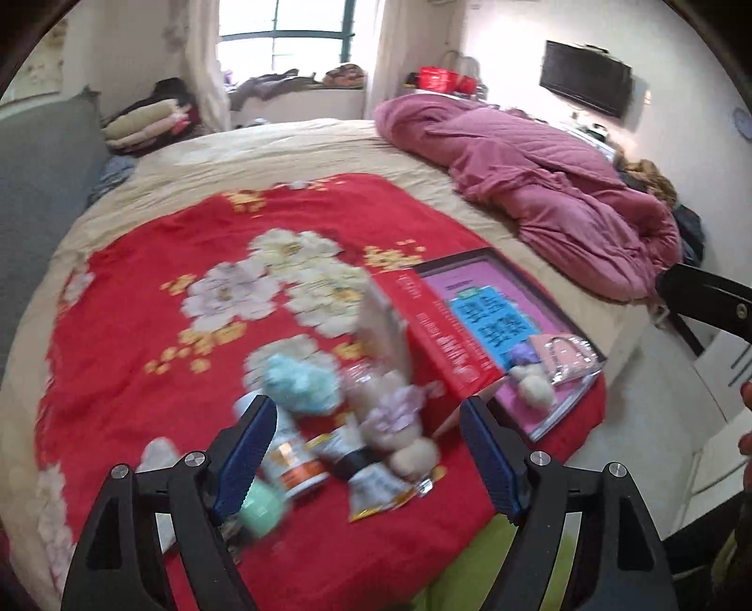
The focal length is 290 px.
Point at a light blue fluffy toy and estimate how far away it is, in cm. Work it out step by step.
Pixel: (301, 381)
Endpoints: (262, 379), (342, 393)
Span in pixels = sqrt((342 - 262)^2 + (393 - 379)^2) = 81 px
Real span ≈ 8.1 cm
Distance from the camera = focal length * real span / span in pixels = 290 * 8.1 / 81 = 29.0 cm
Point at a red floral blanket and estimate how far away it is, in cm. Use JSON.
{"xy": [141, 329], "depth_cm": 34.0}
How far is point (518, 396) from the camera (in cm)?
32.9
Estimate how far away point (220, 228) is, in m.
0.521
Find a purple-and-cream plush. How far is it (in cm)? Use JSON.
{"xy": [531, 381], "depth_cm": 29.6}
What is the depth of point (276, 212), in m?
0.576
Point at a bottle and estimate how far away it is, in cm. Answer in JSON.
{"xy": [292, 461], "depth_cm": 22.8}
